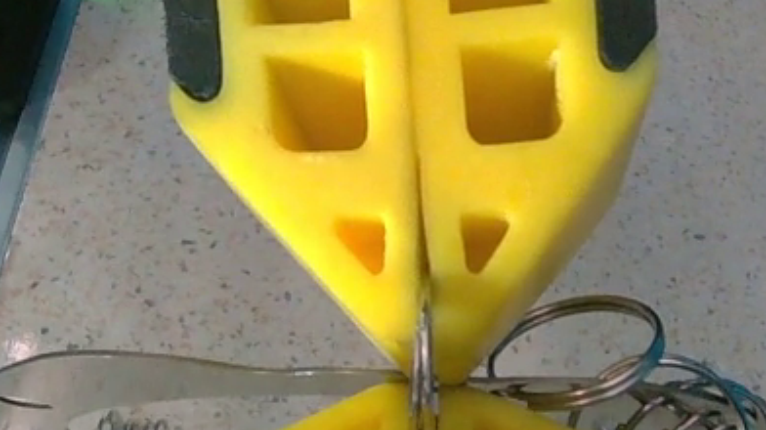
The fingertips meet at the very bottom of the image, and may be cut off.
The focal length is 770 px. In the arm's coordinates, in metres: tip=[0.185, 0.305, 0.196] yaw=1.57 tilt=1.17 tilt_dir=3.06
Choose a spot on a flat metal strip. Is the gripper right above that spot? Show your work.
Flat metal strip: at (143, 384)
Where the gripper would land: (430, 426)
Error right in the image ≈ -0.069 m
Error up in the image ≈ 0.073 m
Image right, in the arm's axes = (cos(yaw), sin(yaw)) = (cos(1.57), sin(1.57)) = (0.001, 1.000)
Image up, in the arm's axes = (-sin(yaw), cos(yaw)) = (-1.000, 0.001)
Move = error right × image right + error up × image up = -0.069 × (0.001, 1.000) + 0.073 × (-1.000, 0.001) = (-0.073, -0.069) m
Goal = tip + move = (0.185, 0.305) + (-0.073, -0.069) = (0.112, 0.236) m
Length of the move = √((-0.073)² + (-0.069)²) = 0.100 m
Lined up (within 0.02 m)? 0.100 ≥ 0.02, so no
